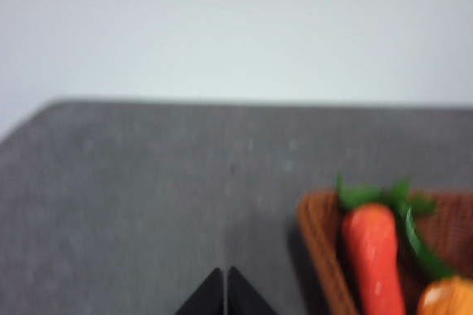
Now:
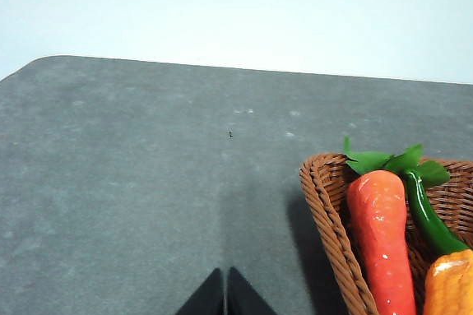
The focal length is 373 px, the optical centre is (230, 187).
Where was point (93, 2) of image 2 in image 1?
[100, 50]
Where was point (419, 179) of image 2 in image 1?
[409, 210]
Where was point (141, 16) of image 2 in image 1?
[145, 60]
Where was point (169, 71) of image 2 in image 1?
[172, 109]
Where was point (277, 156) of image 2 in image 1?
[277, 189]
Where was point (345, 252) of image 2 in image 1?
[339, 285]
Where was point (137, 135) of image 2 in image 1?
[145, 174]
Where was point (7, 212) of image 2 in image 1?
[27, 255]
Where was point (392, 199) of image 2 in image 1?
[383, 232]
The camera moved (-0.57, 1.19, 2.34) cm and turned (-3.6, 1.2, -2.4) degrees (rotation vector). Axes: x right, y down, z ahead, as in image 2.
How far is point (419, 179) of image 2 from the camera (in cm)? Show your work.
Match in image 1: (409, 210)
Lens distortion: small
Corrected for the turn = (409, 210) rotated by (3.6, -1.2, 2.4) degrees = (398, 194)
Parallax in x = 398 - 419 = -21 px
Pixels from centre = 398 - 230 = 168 px
Depth = (focal length × move right - pixels from centre × move ahead) / parallax = (373 × (-0.57) - 168 × 2.34) / (-21) = (-212.61 - 393.12) / (-21) = -605.73 / (-21) = 28.8 cm
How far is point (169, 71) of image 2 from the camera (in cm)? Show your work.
Match in image 1: (172, 109)
Lens distortion: small
Corrected for the turn = (172, 109) rotated by (3.6, -1.2, 2.4) degrees = (167, 81)
Parallax in y = 81 - 71 = 10 px
Pixels from centre = 81 - 187 = -106 px
Depth = (focal length × move down - pixels from centre × move ahead) / parallax = (373 × 1.19 - (-106) × 2.34) / 10 = (443.87 - (-248.04)) / 10 = 691.91 / 10 = 69.2 cm
